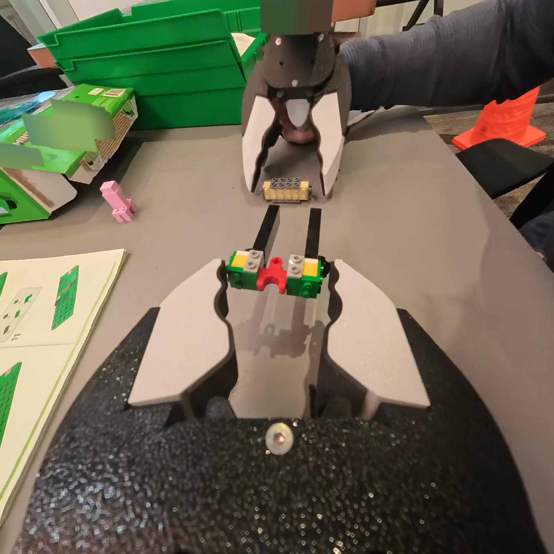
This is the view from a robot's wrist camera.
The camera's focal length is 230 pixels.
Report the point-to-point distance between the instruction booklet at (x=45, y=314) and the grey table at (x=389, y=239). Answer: About 31.6 cm.
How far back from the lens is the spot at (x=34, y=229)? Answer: 28.4 cm.
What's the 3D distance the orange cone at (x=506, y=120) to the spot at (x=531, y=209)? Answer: About 115.9 cm.
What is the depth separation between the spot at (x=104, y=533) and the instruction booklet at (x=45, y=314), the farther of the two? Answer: 16.8 cm more distance.
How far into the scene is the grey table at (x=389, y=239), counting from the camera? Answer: 21.3 cm from the camera.
